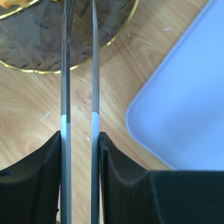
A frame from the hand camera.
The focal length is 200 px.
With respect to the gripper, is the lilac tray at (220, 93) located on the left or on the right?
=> Right.
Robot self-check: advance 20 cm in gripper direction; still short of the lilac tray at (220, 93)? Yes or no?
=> No.
